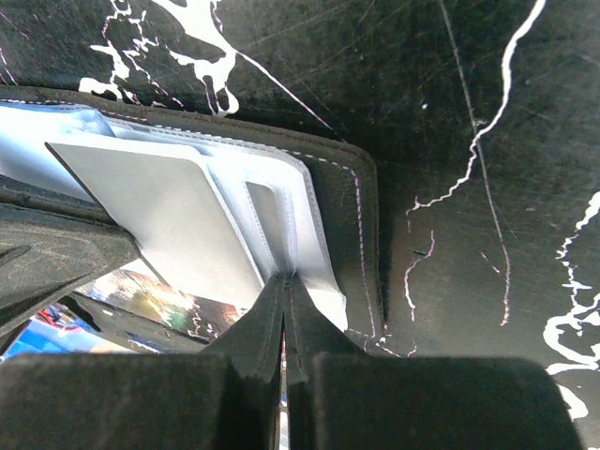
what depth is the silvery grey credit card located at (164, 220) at 13.2 cm
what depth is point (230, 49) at 8.3 cm
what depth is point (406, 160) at 9.0 cm
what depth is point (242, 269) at 14.3 cm
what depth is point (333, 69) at 7.8 cm
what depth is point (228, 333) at 8.9 cm
